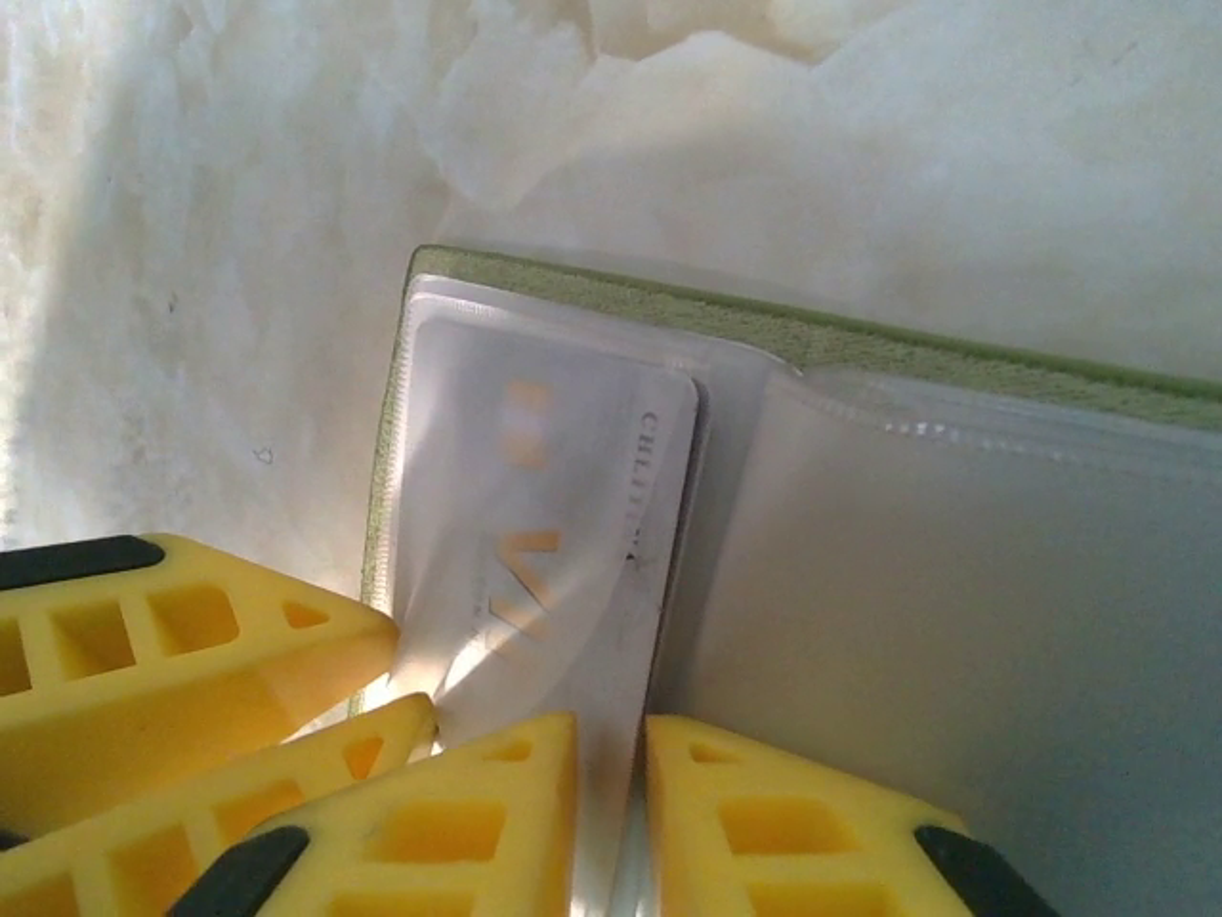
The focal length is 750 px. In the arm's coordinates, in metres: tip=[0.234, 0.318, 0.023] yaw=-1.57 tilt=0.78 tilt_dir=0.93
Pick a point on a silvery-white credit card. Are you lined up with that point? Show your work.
Silvery-white credit card: at (548, 447)
Spot straight below the gripper: (636, 740)
Offset right in the picture ≈ -0.014 m
Offset up in the picture ≈ 0.037 m
Picture right, in the arm's axes = (cos(yaw), sin(yaw)) = (cos(-1.57), sin(-1.57)) = (0.001, -1.000)
Picture up, in the arm's axes = (-sin(yaw), cos(yaw)) = (1.000, 0.001)
Move = offset right × picture right + offset up × picture up = -0.014 × (0.001, -1.000) + 0.037 × (1.000, 0.001) = (0.037, 0.014) m
Target = tip + move = (0.234, 0.318) + (0.037, 0.014) = (0.271, 0.332) m
Distance to move = √(0.037² + 0.014²) = 0.040 m
Lined up (within 0.02 m)? 0.040 ≥ 0.02, so no
